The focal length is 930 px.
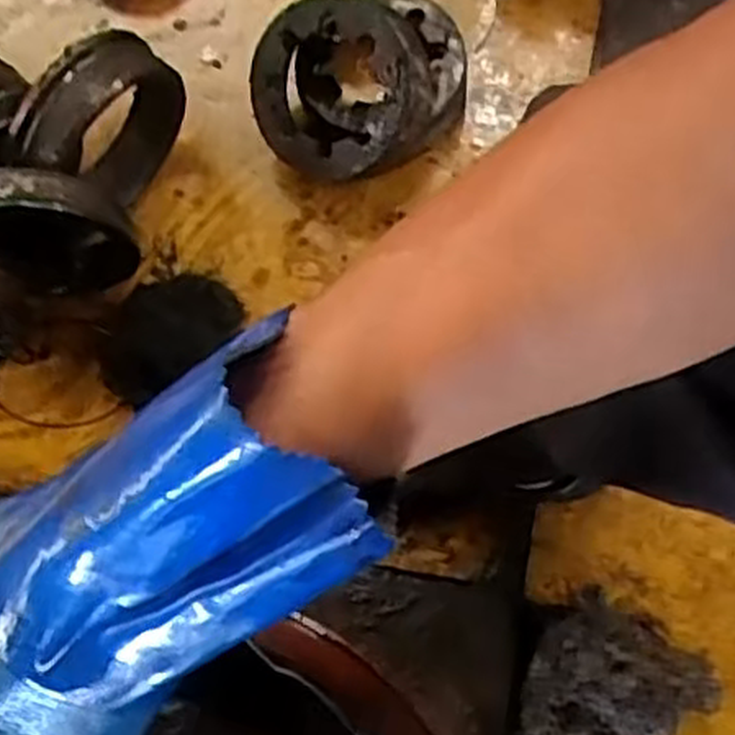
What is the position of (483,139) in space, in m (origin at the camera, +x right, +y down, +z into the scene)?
(0.125, -0.245, 1.002)

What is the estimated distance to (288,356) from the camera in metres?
0.287

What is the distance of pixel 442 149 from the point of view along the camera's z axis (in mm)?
964

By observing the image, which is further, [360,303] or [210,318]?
[210,318]

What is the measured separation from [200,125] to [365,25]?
0.213 metres

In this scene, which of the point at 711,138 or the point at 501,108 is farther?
the point at 501,108

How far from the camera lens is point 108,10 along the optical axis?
992 mm

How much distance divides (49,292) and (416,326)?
68.7 centimetres

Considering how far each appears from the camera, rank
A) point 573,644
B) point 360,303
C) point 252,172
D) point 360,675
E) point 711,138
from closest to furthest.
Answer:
point 711,138 → point 360,303 → point 360,675 → point 573,644 → point 252,172

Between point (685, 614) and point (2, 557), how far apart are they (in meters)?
0.680

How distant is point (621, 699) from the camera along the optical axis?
0.737 metres

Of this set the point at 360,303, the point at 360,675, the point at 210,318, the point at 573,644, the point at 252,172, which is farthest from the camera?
the point at 252,172

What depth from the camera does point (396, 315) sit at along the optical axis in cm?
27.5

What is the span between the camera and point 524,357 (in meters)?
0.283

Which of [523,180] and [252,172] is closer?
[523,180]

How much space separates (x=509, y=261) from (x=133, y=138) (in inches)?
27.26

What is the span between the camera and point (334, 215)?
93.4 centimetres

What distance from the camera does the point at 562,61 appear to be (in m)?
1.021

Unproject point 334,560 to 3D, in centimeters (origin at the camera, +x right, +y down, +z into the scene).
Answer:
(-0.9, 5.5, 26.8)

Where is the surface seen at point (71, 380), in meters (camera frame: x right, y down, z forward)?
(-0.276, 0.012, 0.888)

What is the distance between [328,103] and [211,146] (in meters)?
0.131

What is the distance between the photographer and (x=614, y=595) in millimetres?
827

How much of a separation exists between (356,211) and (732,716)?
57.8 centimetres
